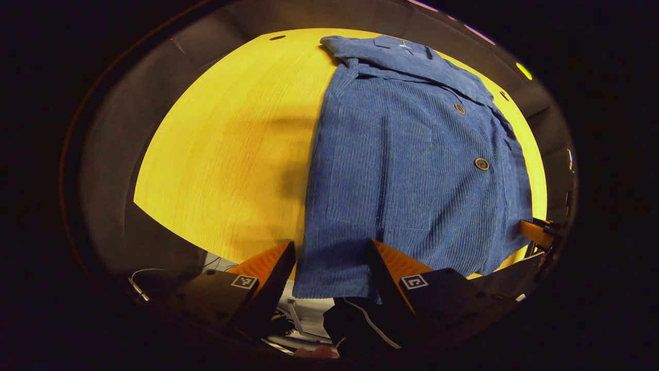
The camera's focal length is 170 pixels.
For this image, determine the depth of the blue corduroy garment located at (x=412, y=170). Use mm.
About 158 millimetres.
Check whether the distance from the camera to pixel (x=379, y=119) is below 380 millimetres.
Yes.
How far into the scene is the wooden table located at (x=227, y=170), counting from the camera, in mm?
Somewhere near 169 millimetres.
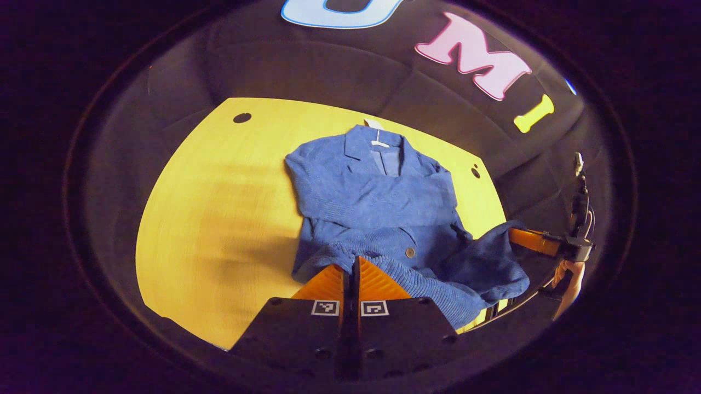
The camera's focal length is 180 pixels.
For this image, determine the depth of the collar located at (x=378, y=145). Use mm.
About 470 millimetres.
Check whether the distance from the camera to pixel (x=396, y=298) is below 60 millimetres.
No.
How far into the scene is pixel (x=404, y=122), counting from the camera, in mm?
Somewhere near 576 millimetres.
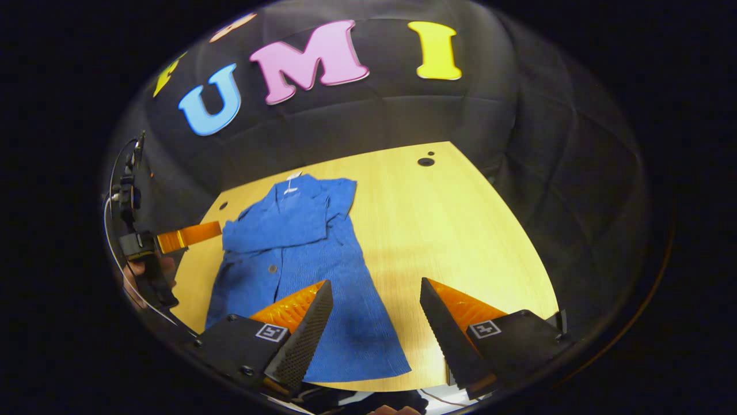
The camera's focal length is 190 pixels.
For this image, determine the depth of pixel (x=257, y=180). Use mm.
About 708 millimetres.
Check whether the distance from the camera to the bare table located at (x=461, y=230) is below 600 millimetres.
Yes.
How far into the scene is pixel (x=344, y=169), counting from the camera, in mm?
Somewhere near 594 millimetres.
